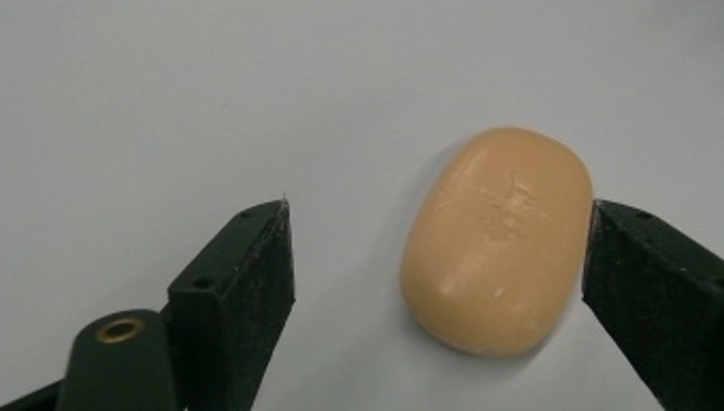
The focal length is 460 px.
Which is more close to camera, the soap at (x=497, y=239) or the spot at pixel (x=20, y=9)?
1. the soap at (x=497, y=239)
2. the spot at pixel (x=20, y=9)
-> 1.
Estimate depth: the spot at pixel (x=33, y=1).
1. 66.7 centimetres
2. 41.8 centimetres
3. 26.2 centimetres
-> 3.
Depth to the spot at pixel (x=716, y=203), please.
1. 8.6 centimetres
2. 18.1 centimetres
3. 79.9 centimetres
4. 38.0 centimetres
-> 2.
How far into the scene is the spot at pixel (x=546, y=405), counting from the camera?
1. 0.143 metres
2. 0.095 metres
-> 1.
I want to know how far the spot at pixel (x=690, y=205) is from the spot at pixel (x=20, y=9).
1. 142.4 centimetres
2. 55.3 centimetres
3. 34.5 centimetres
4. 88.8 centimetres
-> 3.
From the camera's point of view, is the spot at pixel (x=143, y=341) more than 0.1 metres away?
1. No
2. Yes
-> 1.
